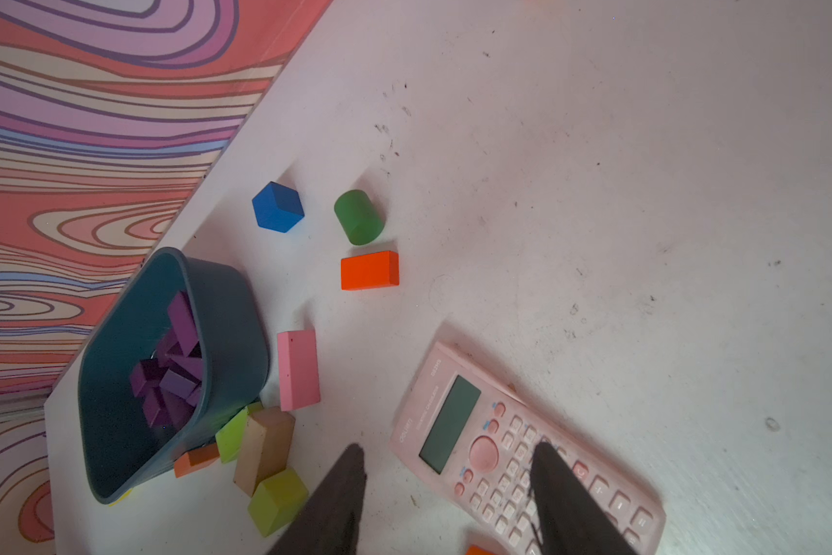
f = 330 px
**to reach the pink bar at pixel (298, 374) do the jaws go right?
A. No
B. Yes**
A. No

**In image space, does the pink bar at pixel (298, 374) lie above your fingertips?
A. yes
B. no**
A. yes

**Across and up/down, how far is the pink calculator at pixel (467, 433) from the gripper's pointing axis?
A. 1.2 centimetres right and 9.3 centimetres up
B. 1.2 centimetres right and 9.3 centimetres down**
B. 1.2 centimetres right and 9.3 centimetres down

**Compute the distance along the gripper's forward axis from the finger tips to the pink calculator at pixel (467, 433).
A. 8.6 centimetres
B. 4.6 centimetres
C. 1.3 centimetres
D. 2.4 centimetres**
A. 8.6 centimetres

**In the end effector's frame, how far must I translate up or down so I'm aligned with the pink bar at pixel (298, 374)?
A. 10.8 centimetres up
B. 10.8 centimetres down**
B. 10.8 centimetres down

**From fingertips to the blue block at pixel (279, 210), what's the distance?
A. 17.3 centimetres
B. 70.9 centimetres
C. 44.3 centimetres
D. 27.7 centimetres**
D. 27.7 centimetres

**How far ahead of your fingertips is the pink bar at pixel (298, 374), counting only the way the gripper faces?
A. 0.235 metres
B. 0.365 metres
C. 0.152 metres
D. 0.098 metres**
C. 0.152 metres

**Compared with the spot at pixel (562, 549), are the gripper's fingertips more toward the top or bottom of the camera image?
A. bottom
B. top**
B. top

